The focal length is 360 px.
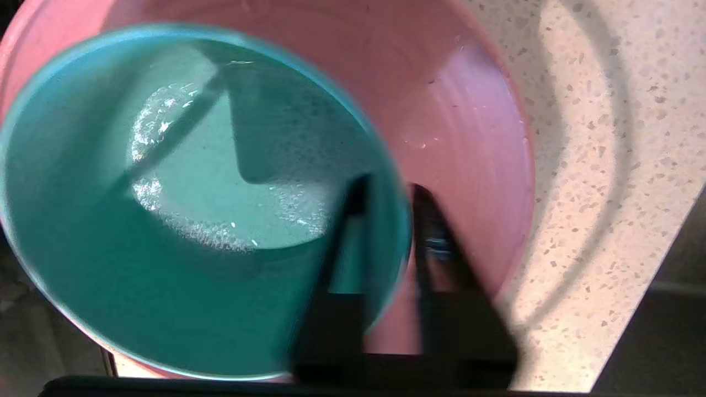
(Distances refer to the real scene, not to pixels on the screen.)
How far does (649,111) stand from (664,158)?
0.026 meters

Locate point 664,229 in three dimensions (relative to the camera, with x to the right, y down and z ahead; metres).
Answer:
(0.156, 0.011, 0.180)

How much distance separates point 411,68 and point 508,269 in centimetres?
9.4

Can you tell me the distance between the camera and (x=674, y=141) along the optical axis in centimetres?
16.1

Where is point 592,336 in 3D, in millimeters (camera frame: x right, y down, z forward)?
(136, 74, 205)

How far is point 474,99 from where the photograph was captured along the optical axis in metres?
0.141

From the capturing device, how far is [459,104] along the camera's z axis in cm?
14.3

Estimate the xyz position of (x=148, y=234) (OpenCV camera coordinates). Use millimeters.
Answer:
(-92, 12, 162)

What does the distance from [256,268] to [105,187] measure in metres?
0.073

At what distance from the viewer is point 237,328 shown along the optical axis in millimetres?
163

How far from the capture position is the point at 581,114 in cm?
15.2

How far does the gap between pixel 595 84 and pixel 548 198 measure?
0.052 m

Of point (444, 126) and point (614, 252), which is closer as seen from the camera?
point (444, 126)

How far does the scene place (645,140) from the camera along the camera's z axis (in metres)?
0.160

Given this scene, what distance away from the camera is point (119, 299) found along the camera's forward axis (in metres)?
0.149

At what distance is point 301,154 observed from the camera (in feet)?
0.503

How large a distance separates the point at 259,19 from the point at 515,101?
0.333 ft

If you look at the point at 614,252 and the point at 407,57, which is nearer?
the point at 407,57

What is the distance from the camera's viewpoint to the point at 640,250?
7.22 inches

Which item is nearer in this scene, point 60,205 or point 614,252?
point 60,205

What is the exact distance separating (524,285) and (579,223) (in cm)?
4.1
